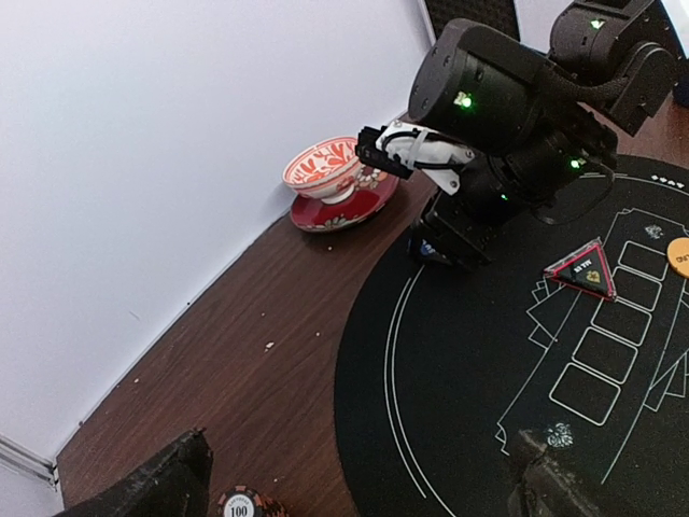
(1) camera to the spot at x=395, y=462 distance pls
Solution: 232 mm.
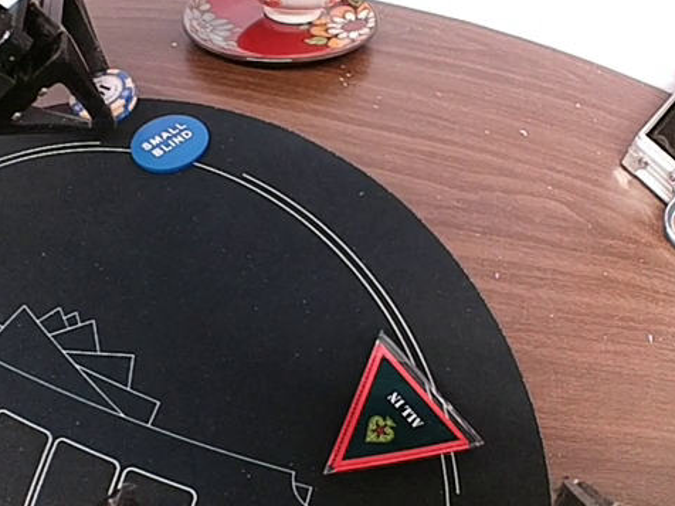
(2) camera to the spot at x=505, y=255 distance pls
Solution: 263 mm.
